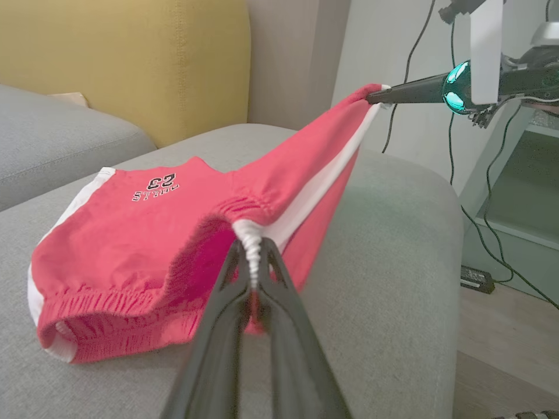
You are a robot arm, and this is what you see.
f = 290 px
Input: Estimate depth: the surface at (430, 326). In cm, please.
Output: 27.1 cm.
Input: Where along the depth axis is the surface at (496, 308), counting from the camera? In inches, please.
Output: 29.7 in.
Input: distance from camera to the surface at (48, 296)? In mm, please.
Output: 176 mm.
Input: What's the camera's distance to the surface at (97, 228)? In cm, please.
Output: 26.0 cm.
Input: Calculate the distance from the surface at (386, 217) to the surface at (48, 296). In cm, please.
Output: 36.8 cm.
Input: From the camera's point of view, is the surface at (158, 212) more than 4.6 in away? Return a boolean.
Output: True
